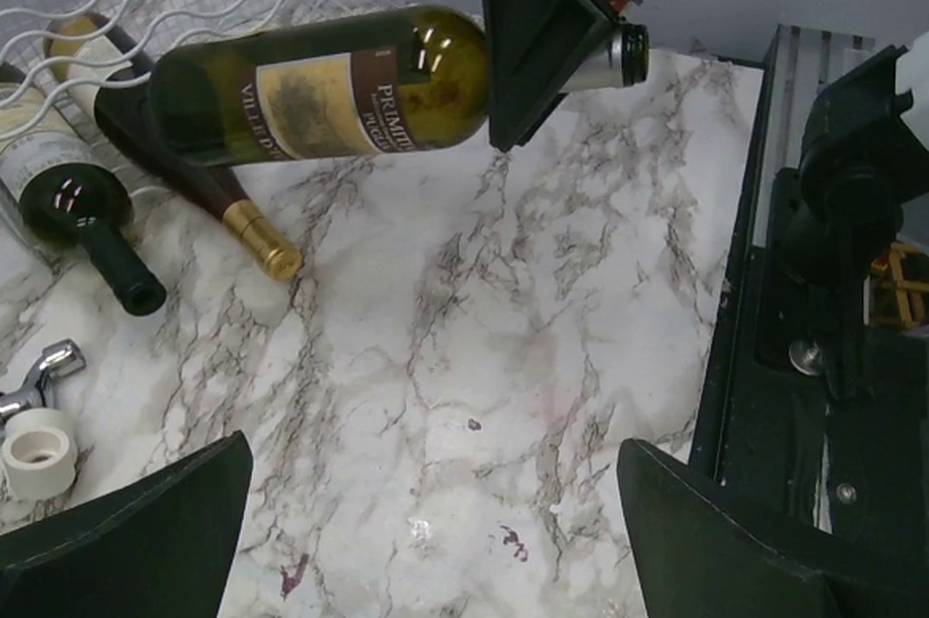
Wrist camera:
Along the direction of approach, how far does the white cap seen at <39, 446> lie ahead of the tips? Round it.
12 centimetres.
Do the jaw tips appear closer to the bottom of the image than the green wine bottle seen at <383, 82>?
Yes.
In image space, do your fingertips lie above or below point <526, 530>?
Above.
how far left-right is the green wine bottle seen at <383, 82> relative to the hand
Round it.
3 centimetres to the left.
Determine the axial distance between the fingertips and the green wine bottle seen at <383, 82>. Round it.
24 centimetres.
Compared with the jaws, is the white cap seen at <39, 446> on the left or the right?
Left.
